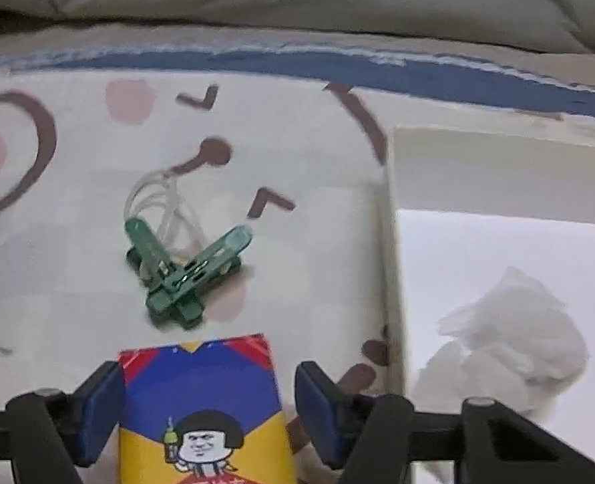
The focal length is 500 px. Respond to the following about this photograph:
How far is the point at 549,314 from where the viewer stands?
171mm

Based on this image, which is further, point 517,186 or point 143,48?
point 143,48

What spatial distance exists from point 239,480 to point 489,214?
187 mm

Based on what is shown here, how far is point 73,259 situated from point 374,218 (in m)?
0.151

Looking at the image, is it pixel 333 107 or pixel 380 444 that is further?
pixel 333 107

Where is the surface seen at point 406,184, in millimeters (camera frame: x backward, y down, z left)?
(-248, -29, -56)

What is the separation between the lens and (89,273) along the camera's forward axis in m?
0.217

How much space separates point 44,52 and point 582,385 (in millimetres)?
484

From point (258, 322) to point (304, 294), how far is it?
0.083ft

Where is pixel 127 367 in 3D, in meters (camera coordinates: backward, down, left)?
(-0.173, 0.047, 0.062)

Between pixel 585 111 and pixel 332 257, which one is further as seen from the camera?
pixel 585 111

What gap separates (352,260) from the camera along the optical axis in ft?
0.779

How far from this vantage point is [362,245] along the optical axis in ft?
0.800

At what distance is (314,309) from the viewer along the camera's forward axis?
217 millimetres

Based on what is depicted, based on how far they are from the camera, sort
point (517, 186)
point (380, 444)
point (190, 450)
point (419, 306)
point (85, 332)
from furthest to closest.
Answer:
point (517, 186)
point (419, 306)
point (85, 332)
point (190, 450)
point (380, 444)

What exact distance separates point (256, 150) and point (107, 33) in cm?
26.9

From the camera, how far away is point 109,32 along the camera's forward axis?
1.399 ft

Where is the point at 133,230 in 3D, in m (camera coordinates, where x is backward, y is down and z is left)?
(-0.207, -0.005, 0.070)

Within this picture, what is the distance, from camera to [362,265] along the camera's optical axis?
0.775 feet

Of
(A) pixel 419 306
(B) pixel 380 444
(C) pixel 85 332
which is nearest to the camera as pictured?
(B) pixel 380 444

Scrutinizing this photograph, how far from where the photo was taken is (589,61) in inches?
17.57

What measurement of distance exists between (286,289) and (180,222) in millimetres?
63

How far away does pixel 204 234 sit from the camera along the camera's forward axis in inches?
9.35
